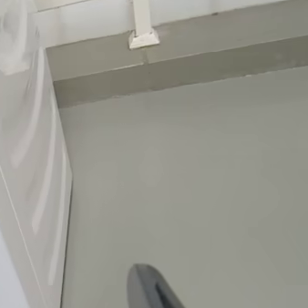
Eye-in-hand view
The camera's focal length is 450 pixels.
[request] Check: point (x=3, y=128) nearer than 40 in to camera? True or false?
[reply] True
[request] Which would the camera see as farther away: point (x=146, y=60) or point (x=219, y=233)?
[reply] Point (x=146, y=60)
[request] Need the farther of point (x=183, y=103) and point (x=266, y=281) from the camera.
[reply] Point (x=183, y=103)
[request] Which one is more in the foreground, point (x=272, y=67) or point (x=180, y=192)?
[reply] Point (x=180, y=192)
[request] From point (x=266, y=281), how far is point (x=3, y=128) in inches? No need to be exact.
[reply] 16 in
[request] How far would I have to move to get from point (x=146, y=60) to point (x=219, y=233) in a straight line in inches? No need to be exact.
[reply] 20 in
